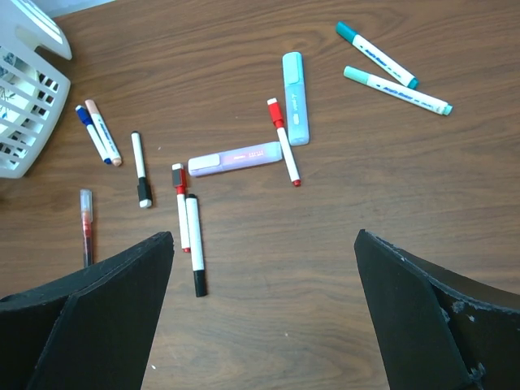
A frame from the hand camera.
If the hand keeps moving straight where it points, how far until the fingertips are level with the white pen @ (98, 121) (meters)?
0.296 m
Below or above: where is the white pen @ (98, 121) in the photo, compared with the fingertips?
above
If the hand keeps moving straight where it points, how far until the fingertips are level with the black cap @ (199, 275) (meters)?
0.086 m
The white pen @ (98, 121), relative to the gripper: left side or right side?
left
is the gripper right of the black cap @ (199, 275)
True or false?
true
